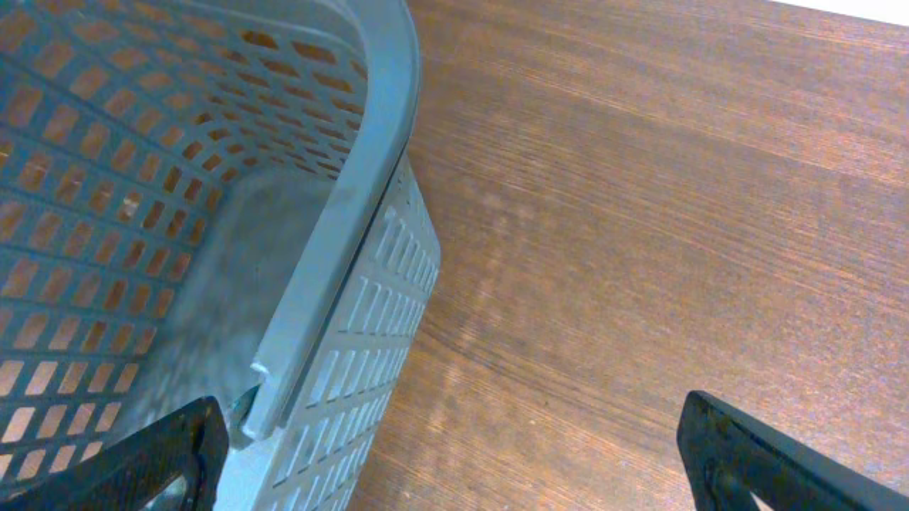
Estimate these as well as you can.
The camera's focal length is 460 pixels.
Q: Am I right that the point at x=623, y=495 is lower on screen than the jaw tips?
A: yes
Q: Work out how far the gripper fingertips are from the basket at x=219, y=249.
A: approx. 41.6cm
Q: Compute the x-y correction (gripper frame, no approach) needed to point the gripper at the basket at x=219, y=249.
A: left 22.8cm; down 11.6cm
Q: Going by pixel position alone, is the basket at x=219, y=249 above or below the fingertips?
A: above
